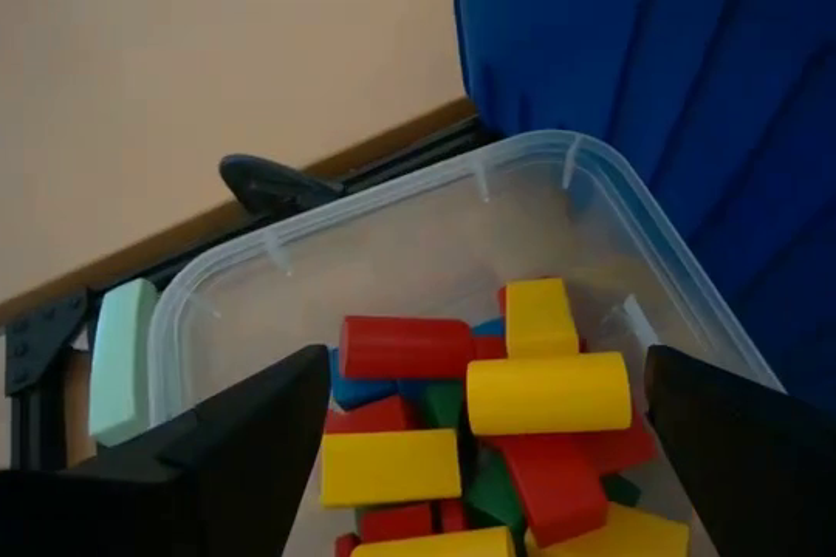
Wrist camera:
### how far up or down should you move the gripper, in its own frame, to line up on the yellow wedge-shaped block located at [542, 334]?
4cm down

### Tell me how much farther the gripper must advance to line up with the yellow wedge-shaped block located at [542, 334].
9cm

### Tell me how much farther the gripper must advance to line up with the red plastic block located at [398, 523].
6cm

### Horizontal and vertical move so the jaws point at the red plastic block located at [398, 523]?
3cm left; 11cm down

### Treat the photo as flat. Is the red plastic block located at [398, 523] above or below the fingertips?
Below

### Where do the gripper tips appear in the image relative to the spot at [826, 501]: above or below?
Above

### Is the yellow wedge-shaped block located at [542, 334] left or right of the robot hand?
Right

